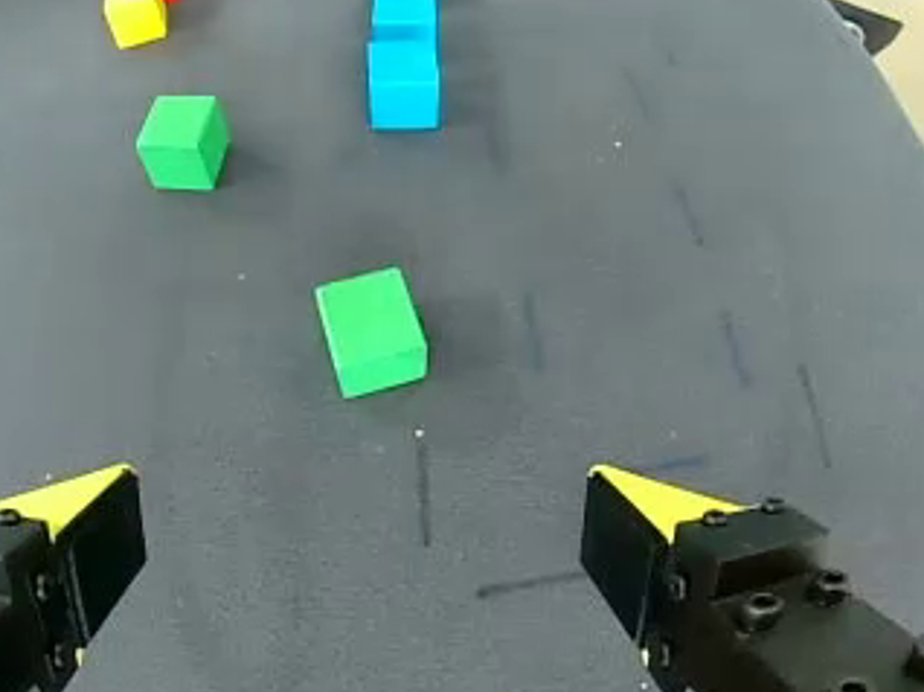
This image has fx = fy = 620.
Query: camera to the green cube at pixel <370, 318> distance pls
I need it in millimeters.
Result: The depth is 197 mm.
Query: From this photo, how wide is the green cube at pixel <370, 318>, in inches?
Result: Looks like 1.1 in.
